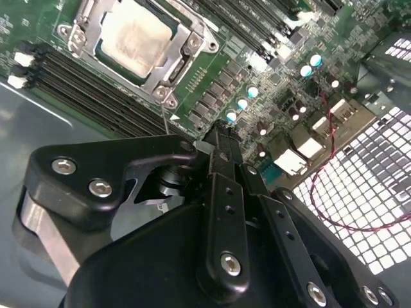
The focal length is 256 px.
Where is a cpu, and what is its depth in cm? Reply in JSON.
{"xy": [135, 34], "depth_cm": 17.7}
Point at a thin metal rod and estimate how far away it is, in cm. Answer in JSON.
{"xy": [165, 121], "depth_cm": 21.8}
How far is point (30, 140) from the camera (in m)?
0.182
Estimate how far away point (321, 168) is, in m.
0.191
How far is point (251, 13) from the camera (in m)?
0.172
